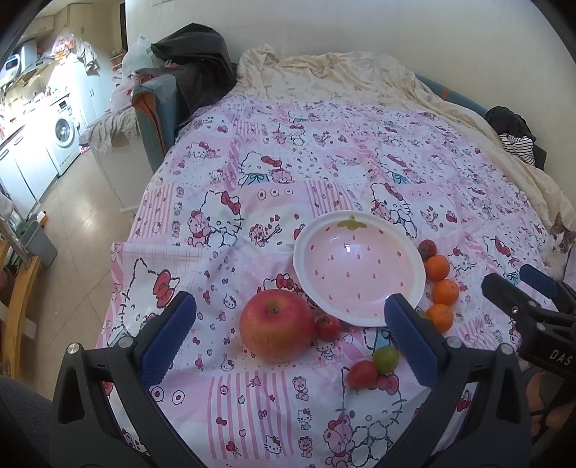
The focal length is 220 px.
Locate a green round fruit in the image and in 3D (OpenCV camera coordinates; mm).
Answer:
(385, 358), at (102, 135, 192)

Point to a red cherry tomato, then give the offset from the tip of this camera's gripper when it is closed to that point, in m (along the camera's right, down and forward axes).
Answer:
(362, 373), offset (0.075, 0.111, 0.055)

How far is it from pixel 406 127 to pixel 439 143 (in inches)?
5.48

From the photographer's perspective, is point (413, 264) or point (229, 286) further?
point (413, 264)

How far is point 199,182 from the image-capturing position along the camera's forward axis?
0.37 meters

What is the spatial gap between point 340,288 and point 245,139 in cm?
41.7

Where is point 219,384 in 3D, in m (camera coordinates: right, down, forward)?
(-0.071, 0.155, 0.177)

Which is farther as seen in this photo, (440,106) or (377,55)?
(377,55)

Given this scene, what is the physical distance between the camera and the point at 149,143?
46.4 cm

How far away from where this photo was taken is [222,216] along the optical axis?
346mm

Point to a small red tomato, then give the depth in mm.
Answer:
(327,327), 219 mm

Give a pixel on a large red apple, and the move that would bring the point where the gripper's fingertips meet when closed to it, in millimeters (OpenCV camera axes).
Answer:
[276,325], offset (-12, 53, 64)

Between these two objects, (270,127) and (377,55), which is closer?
(270,127)

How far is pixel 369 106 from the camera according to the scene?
84.0cm

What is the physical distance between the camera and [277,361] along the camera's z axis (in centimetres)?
20.0

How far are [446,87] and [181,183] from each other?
5.135 feet

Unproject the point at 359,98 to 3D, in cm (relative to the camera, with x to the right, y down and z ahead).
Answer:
(35.9, -68.5, 95.7)

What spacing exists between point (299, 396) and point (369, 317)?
129mm

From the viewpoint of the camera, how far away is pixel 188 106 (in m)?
0.53

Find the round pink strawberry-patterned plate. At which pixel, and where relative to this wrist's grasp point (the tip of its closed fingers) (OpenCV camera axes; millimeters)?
(359, 274), offset (102, 28, 180)

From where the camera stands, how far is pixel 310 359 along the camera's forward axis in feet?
0.68

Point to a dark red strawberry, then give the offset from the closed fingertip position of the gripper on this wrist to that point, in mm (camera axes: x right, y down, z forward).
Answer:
(428,249), offset (223, -5, 176)

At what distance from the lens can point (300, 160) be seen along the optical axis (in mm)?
473
